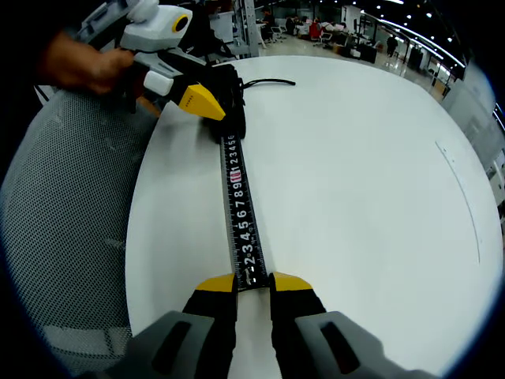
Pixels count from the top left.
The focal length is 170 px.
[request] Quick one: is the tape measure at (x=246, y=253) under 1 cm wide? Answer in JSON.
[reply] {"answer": false}
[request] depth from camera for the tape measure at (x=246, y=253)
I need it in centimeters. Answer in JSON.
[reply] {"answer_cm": 12.1}
